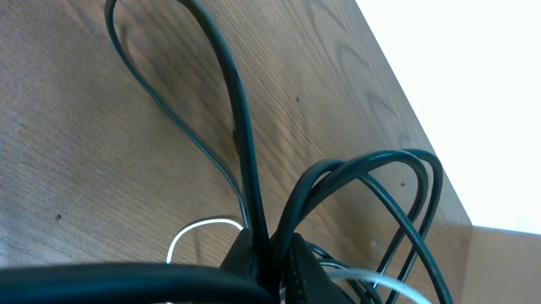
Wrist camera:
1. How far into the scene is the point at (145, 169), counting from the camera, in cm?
23.6cm.
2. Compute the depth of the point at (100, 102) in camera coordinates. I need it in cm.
21.5cm.
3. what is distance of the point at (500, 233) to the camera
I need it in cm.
83.0cm.
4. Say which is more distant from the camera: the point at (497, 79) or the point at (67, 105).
The point at (497, 79).
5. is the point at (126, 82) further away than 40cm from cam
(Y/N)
N.
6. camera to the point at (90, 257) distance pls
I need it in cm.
20.8cm.
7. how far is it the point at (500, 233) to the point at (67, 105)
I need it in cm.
109.3cm.
